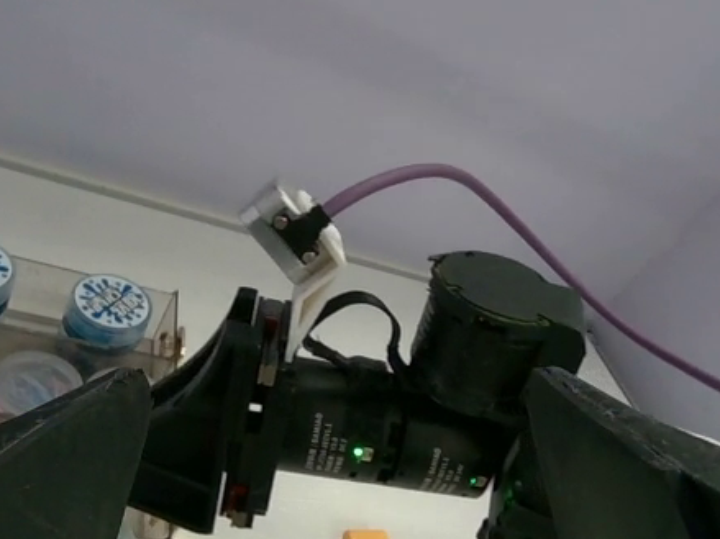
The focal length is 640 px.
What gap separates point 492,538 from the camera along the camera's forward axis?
290 millimetres

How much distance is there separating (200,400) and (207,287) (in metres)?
0.428

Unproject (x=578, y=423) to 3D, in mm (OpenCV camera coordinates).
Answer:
(40, 28, 116)

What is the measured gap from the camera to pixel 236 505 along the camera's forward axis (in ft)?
0.953

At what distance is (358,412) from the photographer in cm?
29.1

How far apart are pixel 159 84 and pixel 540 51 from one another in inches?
17.74

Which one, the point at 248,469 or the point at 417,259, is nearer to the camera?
the point at 248,469

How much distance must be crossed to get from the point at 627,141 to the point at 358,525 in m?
0.667

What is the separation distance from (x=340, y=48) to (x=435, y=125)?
166 millimetres

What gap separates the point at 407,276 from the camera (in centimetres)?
97.7

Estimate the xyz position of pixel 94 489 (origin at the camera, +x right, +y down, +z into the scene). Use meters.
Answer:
(-0.051, 0.042, 0.119)

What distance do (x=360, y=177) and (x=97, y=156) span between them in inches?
12.74

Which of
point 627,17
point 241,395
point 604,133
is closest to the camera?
point 241,395

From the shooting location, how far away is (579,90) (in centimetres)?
84.6

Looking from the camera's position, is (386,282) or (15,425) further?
(386,282)

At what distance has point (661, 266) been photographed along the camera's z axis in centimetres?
107.4

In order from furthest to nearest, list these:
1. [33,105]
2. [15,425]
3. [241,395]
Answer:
[33,105] > [241,395] > [15,425]

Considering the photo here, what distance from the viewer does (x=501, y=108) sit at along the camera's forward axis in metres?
0.836

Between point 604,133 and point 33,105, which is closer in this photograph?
point 33,105

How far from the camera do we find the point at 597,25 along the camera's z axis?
78.9 centimetres

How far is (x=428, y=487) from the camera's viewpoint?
306mm

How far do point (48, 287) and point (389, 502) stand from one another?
0.354 metres

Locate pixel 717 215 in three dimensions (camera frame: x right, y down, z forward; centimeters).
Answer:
(56.3, -8.5, 100.8)
